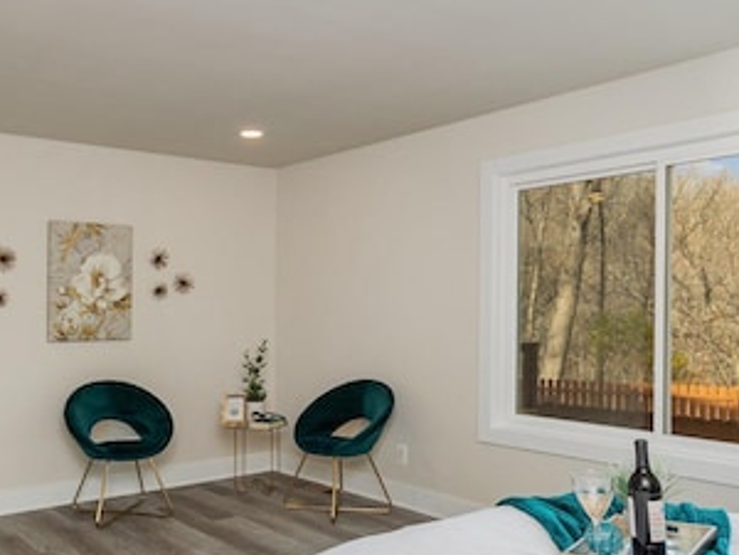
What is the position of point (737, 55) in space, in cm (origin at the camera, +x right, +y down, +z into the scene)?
(155, -95, 352)

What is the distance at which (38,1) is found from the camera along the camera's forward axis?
2482 mm

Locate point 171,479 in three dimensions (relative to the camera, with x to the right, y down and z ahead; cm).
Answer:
(-145, 148, 497)

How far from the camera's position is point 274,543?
387 cm

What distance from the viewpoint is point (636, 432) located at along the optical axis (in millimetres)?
3911

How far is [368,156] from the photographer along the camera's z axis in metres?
5.06

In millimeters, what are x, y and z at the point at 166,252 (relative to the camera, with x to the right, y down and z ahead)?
(-1495, -178, 5041)

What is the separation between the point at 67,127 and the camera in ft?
13.7

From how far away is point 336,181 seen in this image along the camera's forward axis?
528 centimetres

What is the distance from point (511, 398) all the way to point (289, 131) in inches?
82.9

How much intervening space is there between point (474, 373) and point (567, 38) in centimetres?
196

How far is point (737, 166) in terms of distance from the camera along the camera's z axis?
3686 mm

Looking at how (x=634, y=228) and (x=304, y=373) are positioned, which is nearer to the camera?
(x=634, y=228)

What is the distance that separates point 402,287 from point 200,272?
154 centimetres

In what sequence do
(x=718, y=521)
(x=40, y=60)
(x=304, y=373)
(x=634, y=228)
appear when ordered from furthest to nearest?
(x=304, y=373) → (x=634, y=228) → (x=40, y=60) → (x=718, y=521)

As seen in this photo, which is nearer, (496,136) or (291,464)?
(496,136)

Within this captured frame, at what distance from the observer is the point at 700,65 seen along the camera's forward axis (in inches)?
143

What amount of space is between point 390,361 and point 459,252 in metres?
0.88

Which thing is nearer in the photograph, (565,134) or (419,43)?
(419,43)

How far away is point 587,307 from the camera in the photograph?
166 inches

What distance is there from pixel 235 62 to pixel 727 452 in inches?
113

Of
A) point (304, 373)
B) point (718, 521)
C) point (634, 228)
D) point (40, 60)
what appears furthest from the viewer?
point (304, 373)

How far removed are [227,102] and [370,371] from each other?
209cm
